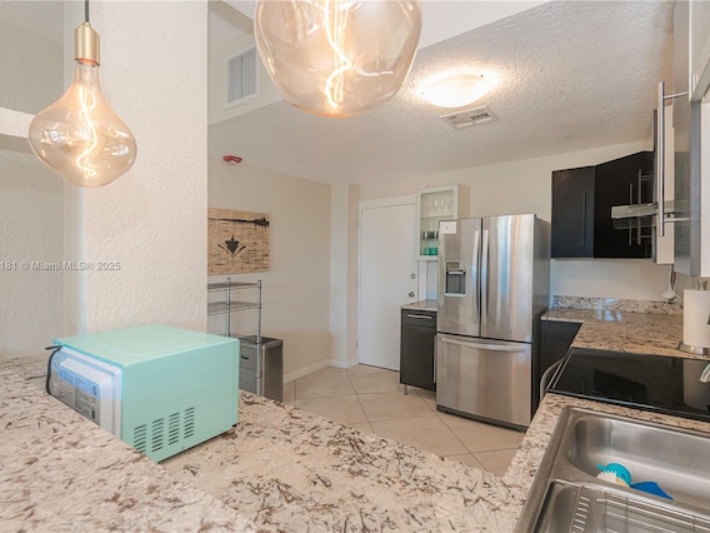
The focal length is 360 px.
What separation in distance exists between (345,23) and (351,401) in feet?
10.8

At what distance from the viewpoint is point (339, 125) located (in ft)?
8.28

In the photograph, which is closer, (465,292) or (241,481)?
(241,481)

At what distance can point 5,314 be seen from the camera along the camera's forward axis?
1705 millimetres

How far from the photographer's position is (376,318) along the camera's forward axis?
4379 mm

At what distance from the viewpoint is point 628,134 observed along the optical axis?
2.67 meters

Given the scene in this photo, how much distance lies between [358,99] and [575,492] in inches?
36.4

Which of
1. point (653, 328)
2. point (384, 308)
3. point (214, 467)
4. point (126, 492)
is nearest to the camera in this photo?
point (126, 492)

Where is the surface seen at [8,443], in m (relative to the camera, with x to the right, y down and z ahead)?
(-0.58, 0.29, 0.60)

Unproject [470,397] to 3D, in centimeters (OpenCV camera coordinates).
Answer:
(96, 108, 293)

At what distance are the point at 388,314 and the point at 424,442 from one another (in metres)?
1.81

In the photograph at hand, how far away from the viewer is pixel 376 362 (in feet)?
14.3

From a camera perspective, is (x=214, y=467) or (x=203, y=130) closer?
(x=214, y=467)

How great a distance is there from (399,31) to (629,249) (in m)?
2.66

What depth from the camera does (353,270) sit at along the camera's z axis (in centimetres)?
449

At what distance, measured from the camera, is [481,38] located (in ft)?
4.96

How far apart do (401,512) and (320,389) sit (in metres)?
3.25

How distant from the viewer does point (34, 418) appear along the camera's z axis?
686mm

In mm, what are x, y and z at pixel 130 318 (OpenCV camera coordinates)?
(-709, 164, 1135)

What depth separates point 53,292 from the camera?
1890 mm

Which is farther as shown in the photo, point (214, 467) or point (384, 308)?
point (384, 308)

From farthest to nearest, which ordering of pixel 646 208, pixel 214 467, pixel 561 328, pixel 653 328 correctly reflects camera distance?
1. pixel 561 328
2. pixel 653 328
3. pixel 646 208
4. pixel 214 467

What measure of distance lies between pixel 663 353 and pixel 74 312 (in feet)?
7.71
